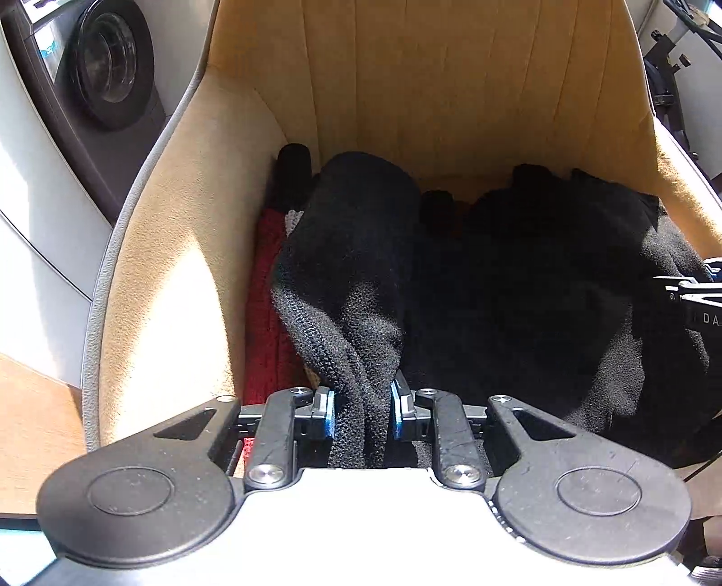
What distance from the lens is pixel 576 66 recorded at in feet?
0.77

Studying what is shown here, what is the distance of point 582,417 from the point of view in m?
0.20

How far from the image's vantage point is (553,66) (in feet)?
0.78

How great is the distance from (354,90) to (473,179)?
0.529 feet

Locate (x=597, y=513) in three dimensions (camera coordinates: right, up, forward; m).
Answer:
(0.042, -0.039, 0.040)

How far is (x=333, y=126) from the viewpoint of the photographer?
0.27 m

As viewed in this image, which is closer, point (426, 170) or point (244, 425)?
point (244, 425)

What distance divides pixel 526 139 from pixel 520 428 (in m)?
0.34

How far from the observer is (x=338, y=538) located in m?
0.04

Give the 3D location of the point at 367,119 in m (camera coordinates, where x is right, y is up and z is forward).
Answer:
(0.005, 0.161, 0.273)

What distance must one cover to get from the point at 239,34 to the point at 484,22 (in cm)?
20.8

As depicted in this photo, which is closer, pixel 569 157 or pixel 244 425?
pixel 244 425

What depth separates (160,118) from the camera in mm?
1000

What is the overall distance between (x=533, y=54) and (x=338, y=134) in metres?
0.21

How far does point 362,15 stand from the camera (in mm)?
198

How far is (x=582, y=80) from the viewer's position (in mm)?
247

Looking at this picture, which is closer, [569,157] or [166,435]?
[166,435]
